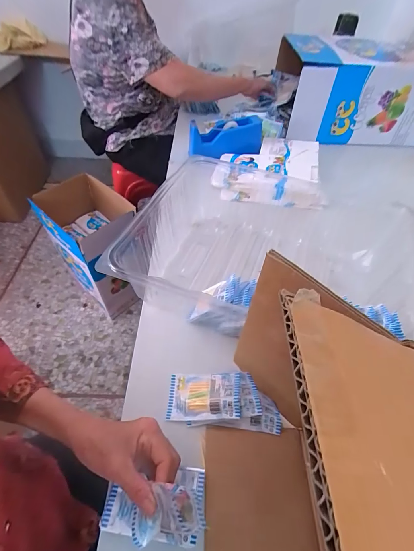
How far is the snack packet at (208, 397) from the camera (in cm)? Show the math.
Endpoints: (167, 402), (240, 399)
True span ≈ 10.4 cm
Span in the image = √((240 − 167)² + (402 − 399)²) = 73 px
Focal length ≈ 290 px
Depth = focal length × true span ÷ span in the image = 290 × 10.4 ÷ 73 = 41.3 cm
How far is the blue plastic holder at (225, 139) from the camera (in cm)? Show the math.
Endpoints: (189, 141), (261, 135)
True span ≈ 20.7 cm
Span in the image = √((261 − 189)² + (141 − 135)²) = 72 px
Depth = focal length × true span ÷ span in the image = 290 × 20.7 ÷ 72 = 83.4 cm
